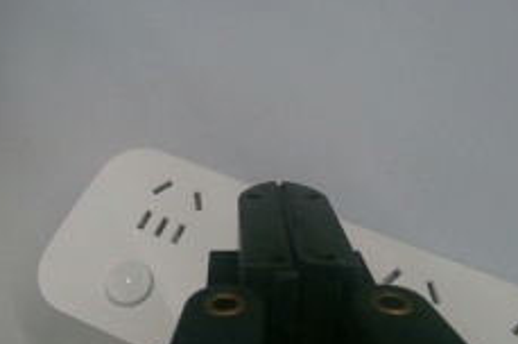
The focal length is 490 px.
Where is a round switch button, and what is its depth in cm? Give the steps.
Position in the image: (127, 284)
Opposite edges: (112, 300), (146, 266)
Apparent size = sqrt((146 - 112)^2 + (300 - 266)^2) = 48 px
True size ≈ 1.5 cm
Depth = focal length * true size / apparent size = 490 * 1.5 / 48 = 15.3 cm
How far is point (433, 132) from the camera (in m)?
0.24
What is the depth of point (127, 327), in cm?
15.1
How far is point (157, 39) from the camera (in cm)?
26.7
